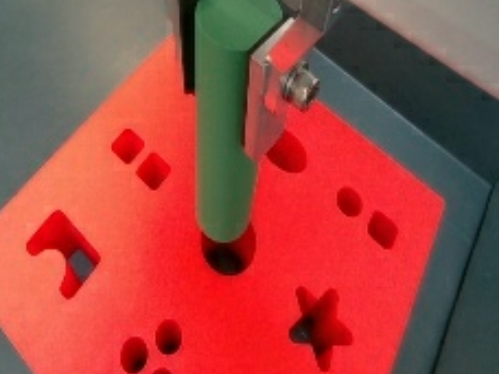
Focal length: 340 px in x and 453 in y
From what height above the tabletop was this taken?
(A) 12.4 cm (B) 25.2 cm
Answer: (B)
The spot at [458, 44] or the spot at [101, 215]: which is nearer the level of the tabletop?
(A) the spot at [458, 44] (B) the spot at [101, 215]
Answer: (B)
